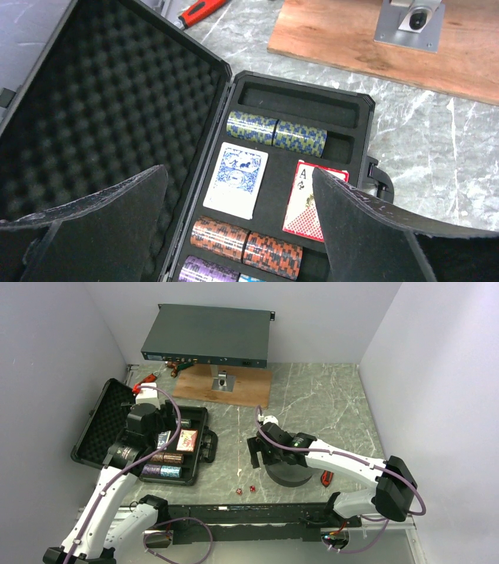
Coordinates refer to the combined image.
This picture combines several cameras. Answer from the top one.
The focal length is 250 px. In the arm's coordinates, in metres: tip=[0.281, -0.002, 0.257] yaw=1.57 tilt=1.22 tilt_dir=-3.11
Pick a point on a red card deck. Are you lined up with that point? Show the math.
Red card deck: pixel (306, 202)
Spot straight below the gripper: (256, 203)
Offset right in the image ≈ 0.063 m
Offset up in the image ≈ 0.000 m
Image right, in the arm's axes = (cos(yaw), sin(yaw)) = (cos(1.57), sin(1.57)) = (0.001, 1.000)
Image up, in the arm's axes = (-sin(yaw), cos(yaw)) = (-1.000, 0.001)
Move = offset right · image right + offset up · image up = 0.063 · (0.001, 1.000) + 0.000 · (-1.000, 0.001) = (0.000, 0.063) m
Goal = tip + move = (0.281, -0.002) + (0.000, 0.063) = (0.281, 0.061) m
Distance to move = √(0.000² + 0.063²) = 0.063 m
Lined up (within 0.02 m)? 0.063 ≥ 0.02, so no
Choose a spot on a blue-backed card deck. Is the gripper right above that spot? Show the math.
Blue-backed card deck: pixel (235, 179)
Spot straight below the gripper: (256, 203)
Offset right in the image ≈ -0.028 m
Offset up in the image ≈ 0.031 m
Image right, in the arm's axes = (cos(yaw), sin(yaw)) = (cos(1.57), sin(1.57)) = (0.001, 1.000)
Image up, in the arm's axes = (-sin(yaw), cos(yaw)) = (-1.000, 0.001)
Move = offset right · image right + offset up · image up = -0.028 · (0.001, 1.000) + 0.031 · (-1.000, 0.001) = (-0.031, -0.028) m
Goal = tip + move = (0.281, -0.002) + (-0.031, -0.028) = (0.250, -0.030) m
Distance to move = √((-0.031)² + (-0.028)²) = 0.042 m
Lined up (within 0.02 m)? 0.042 ≥ 0.02, so no
